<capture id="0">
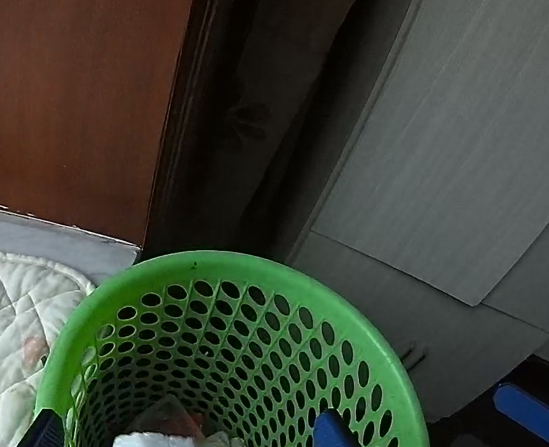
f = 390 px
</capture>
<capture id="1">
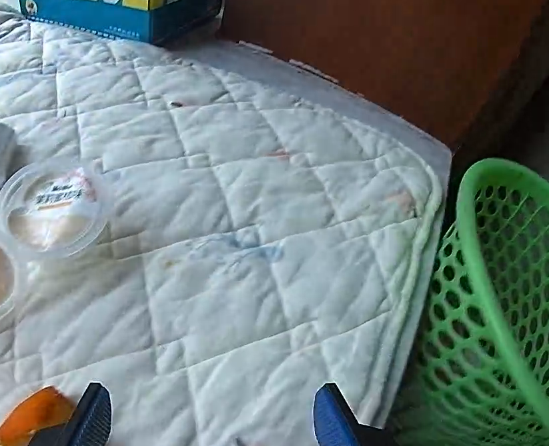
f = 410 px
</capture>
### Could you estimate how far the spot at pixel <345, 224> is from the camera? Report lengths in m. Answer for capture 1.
0.296 metres

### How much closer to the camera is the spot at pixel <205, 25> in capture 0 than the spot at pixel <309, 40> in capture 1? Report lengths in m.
0.164 metres

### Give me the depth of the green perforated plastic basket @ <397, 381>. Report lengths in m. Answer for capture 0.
0.281 metres

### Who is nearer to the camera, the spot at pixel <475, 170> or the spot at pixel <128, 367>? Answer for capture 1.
the spot at pixel <128, 367>

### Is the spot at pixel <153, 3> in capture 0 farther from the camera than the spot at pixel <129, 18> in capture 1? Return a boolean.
false

